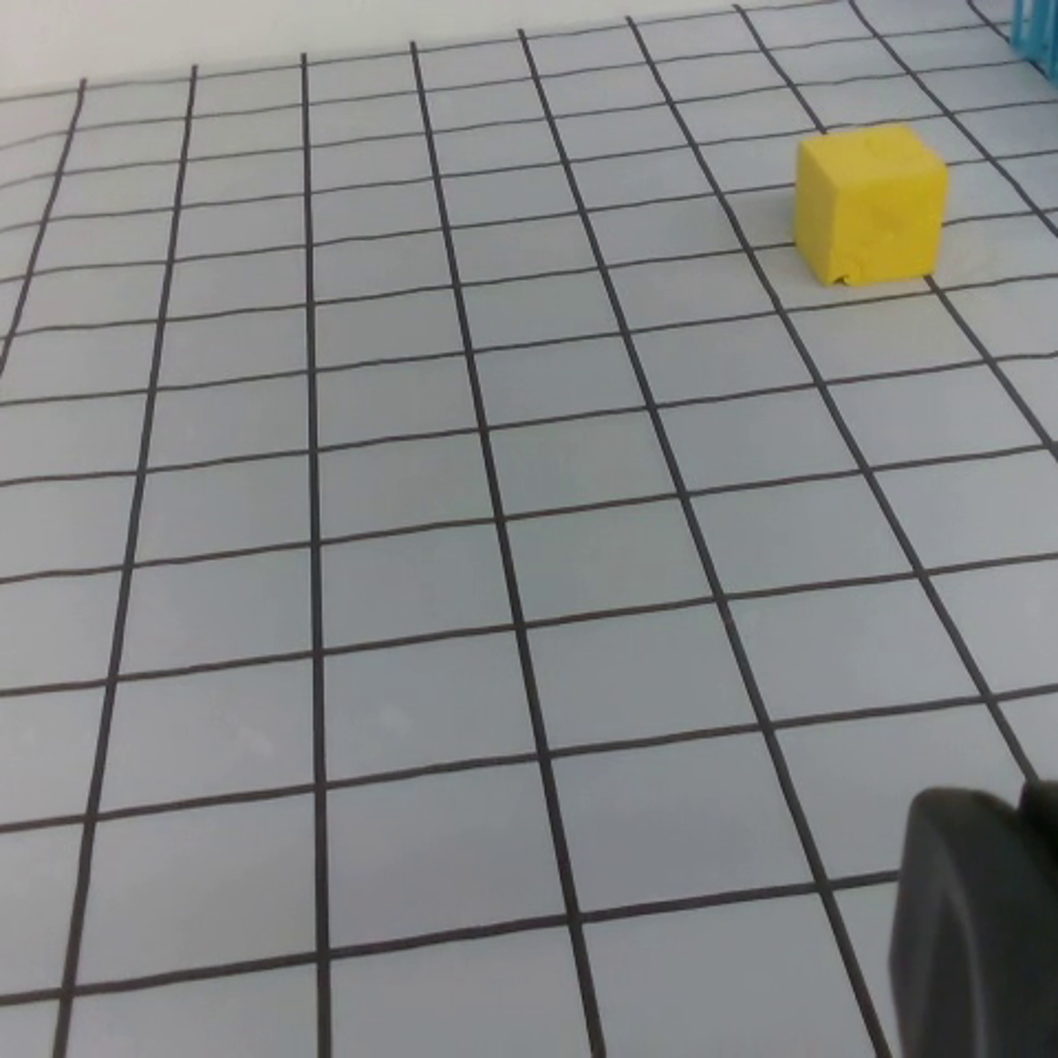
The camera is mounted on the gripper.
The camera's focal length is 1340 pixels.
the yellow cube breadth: 5 cm
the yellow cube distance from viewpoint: 43 cm
